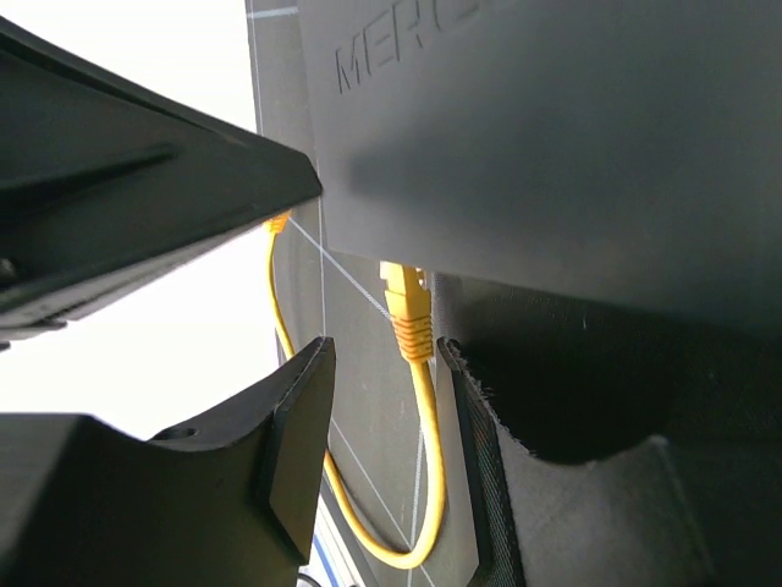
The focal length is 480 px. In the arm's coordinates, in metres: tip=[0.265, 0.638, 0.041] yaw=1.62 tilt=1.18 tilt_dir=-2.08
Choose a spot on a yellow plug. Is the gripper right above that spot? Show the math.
Yellow plug: at (407, 306)
Where the gripper would land: (408, 345)
Gap right in the picture ≈ 0.002 m
Gap up in the picture ≈ 0.014 m
Picture right, in the arm's axes = (cos(yaw), sin(yaw)) = (cos(1.62), sin(1.62)) = (-0.049, 0.999)
Picture up, in the arm's axes = (-sin(yaw), cos(yaw)) = (-0.999, -0.049)
Move = gap right · picture right + gap up · picture up = 0.002 · (-0.049, 0.999) + 0.014 · (-0.999, -0.049) = (-0.014, 0.001) m
Target = tip + move = (0.265, 0.638) + (-0.014, 0.001) = (0.251, 0.639) m
Distance to move = √((-0.014)² + 0.001²) = 0.014 m
Lined up (within 0.02 m)? 0.014 < 0.02, so yes
